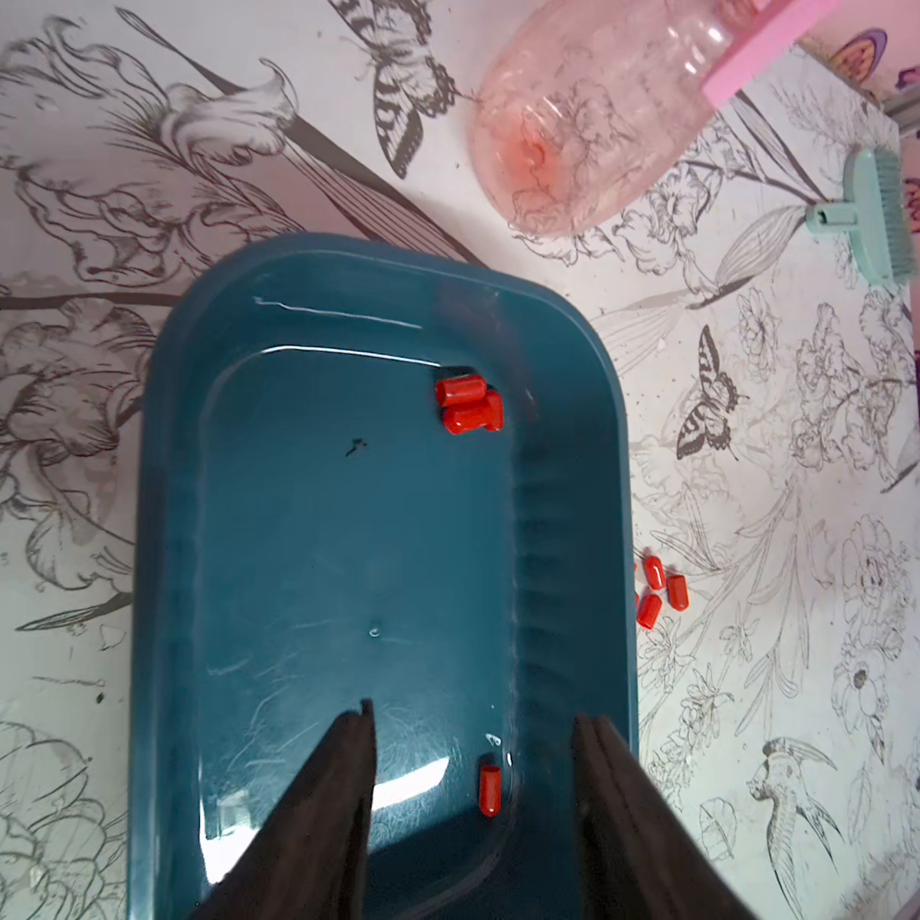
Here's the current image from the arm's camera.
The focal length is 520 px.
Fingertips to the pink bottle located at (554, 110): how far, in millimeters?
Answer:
235 mm
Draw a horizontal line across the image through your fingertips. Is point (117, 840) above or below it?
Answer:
below
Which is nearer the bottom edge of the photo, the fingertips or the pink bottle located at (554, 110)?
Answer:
the fingertips
